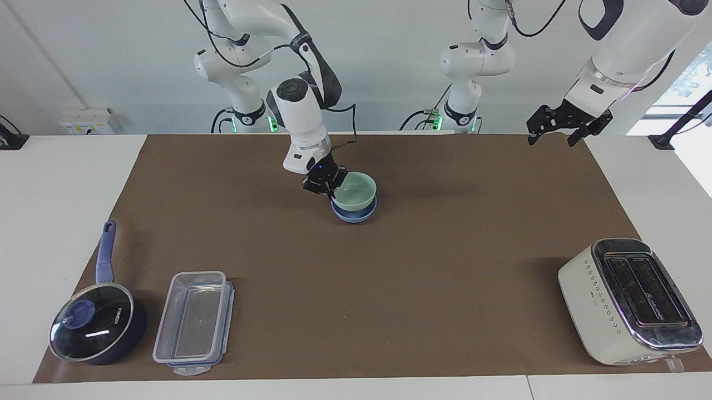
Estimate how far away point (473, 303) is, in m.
0.892
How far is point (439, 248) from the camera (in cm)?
98.5
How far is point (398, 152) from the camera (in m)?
1.202
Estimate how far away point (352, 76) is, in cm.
177.5
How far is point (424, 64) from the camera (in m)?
1.733
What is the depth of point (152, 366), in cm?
78.7
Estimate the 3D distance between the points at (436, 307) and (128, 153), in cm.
111.5
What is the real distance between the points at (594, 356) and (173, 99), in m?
2.066
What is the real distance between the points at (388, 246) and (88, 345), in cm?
77.3
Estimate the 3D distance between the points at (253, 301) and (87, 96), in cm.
166.5
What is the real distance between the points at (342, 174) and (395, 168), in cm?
30.0
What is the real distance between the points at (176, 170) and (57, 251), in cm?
38.3
